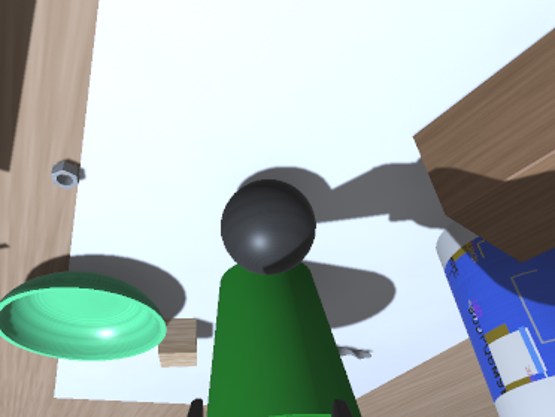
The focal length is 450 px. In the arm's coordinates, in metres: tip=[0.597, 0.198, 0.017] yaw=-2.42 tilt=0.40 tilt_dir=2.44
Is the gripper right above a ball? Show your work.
Ball: at (267, 226)
Spot straight below the gripper: (250, 242)
Offset right in the picture ≈ 0.007 m
Offset up in the picture ≈ 0.006 m
Picture right, in the arm's axes = (cos(yaw), sin(yaw)) = (cos(-2.42), sin(-2.42)) = (-0.751, -0.661)
Picture up, in the arm's axes = (-sin(yaw), cos(yaw)) = (0.661, -0.751)
Move = offset right × picture right + offset up × picture up = 0.007 × (-0.751, -0.661) + 0.006 × (0.661, -0.751) = (-0.001, -0.009) m
Target = tip + move = (0.597, 0.198) + (-0.001, -0.009) = (0.596, 0.189) m
Length of the move = √((-0.001)² + (-0.009)²) = 0.009 m
Lined up (within 0.02 m)? 0.009 < 0.02, so yes
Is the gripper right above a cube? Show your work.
Cube: at (179, 343)
Spot straight below the gripper: (250, 242)
Offset right in the picture ≈ -0.040 m
Offset up in the picture ≈ -0.129 m
Picture right, in the arm's axes = (cos(yaw), sin(yaw)) = (cos(-2.42), sin(-2.42)) = (-0.751, -0.661)
Picture up, in the arm's axes = (-sin(yaw), cos(yaw)) = (0.661, -0.751)
Move = offset right × picture right + offset up × picture up = -0.040 × (-0.751, -0.661) + (-0.129) × (0.661, -0.751) = (-0.055, 0.123) m
Target = tip + move = (0.597, 0.198) + (-0.055, 0.123) = (0.542, 0.321) m
Length of the move = √((-0.055)² + 0.123²) = 0.135 m
Lined up (within 0.02 m)? 0.135 ≥ 0.02, so no
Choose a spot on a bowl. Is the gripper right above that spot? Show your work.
Bowl: at (79, 317)
Spot straight below the gripper: (250, 242)
Offset right in the picture ≈ -0.101 m
Offset up in the picture ≈ -0.111 m
Picture right, in the arm's axes = (cos(yaw), sin(yaw)) = (cos(-2.42), sin(-2.42)) = (-0.751, -0.661)
Picture up, in the arm's axes = (-sin(yaw), cos(yaw)) = (0.661, -0.751)
Move = offset right × picture right + offset up × picture up = -0.101 × (-0.751, -0.661) + (-0.111) × (0.661, -0.751) = (0.002, 0.150) m
Target = tip + move = (0.597, 0.198) + (0.002, 0.150) = (0.599, 0.348) m
Length of the move = √(0.002² + 0.150²) = 0.150 m
Lined up (within 0.02 m)? 0.150 ≥ 0.02, so no
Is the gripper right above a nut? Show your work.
Nut: at (64, 180)
Spot straight below the gripper: (250, 242)
Offset right in the picture ≈ -0.073 m
Offset up in the picture ≈ 0.006 m
Picture right, in the arm's axes = (cos(yaw), sin(yaw)) = (cos(-2.42), sin(-2.42)) = (-0.751, -0.661)
Picture up, in the arm's axes = (-sin(yaw), cos(yaw)) = (0.661, -0.751)
Move = offset right × picture right + offset up × picture up = -0.073 × (-0.751, -0.661) + 0.006 × (0.661, -0.751) = (0.059, 0.044) m
Target = tip + move = (0.597, 0.198) + (0.059, 0.044) = (0.656, 0.242) m
Length of the move = √(0.059² + 0.044²) = 0.074 m
Lined up (within 0.02 m)? 0.074 ≥ 0.02, so no
